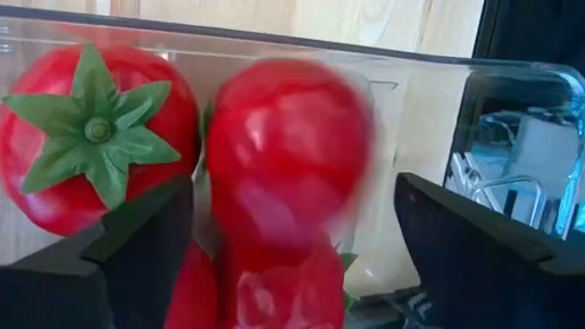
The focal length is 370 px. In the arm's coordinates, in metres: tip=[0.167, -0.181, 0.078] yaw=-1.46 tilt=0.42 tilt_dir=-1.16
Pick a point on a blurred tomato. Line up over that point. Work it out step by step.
Blurred tomato: at (283, 153)
Going straight down, the gripper lands at: (298, 191)
Gap right in the image ≈ -0.007 m
Gap up in the image ≈ 0.015 m
Image right, in the arm's axes = (cos(yaw), sin(yaw)) = (cos(-1.46), sin(-1.46)) = (0.111, -0.994)
Image up, in the arm's axes = (-sin(yaw), cos(yaw)) = (0.994, 0.111)
Move = gap right × image right + gap up × image up = -0.007 × (0.111, -0.994) + 0.015 × (0.994, 0.111) = (0.014, 0.009) m
New position = tip + move = (0.167, -0.181) + (0.014, 0.009) = (0.181, -0.172) m
Length of the move = √(0.014² + 0.009²) = 0.017 m
Lined up to begin with (within 0.02 m)? 0.017 < 0.02, so yes
